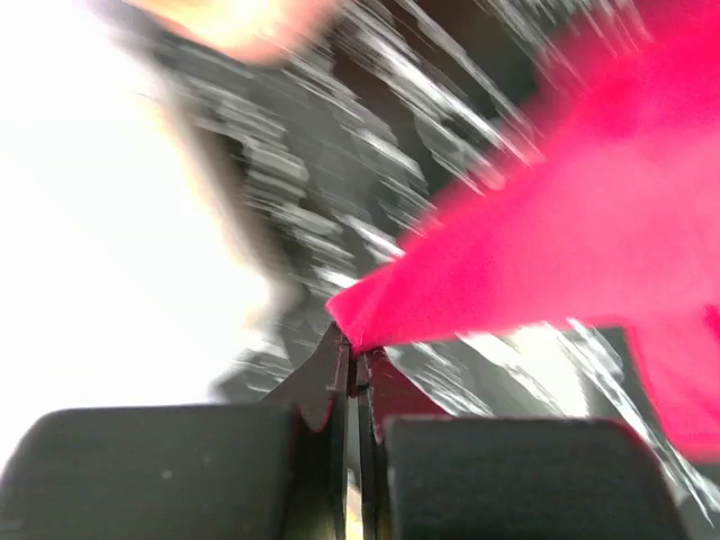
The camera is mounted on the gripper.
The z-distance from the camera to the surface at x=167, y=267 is 0.473 metres.
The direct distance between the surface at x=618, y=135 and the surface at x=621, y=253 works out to 0.078 metres.
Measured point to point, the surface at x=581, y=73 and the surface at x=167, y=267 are 0.422 metres apart.
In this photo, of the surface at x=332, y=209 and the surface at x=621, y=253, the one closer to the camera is the surface at x=621, y=253.
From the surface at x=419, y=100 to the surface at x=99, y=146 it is 0.380 metres.
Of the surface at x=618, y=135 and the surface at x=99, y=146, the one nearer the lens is the surface at x=618, y=135.
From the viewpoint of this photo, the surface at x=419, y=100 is 0.350 metres away.
